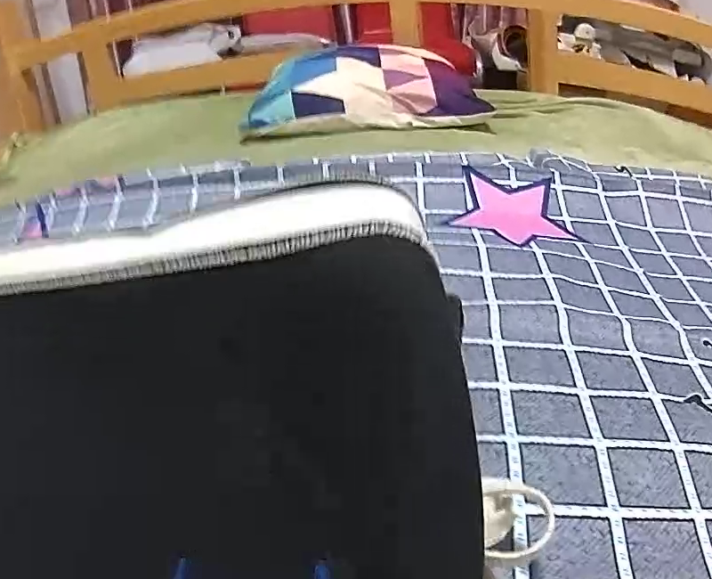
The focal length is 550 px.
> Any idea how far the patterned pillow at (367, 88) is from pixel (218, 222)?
24 in
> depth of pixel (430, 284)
8 in
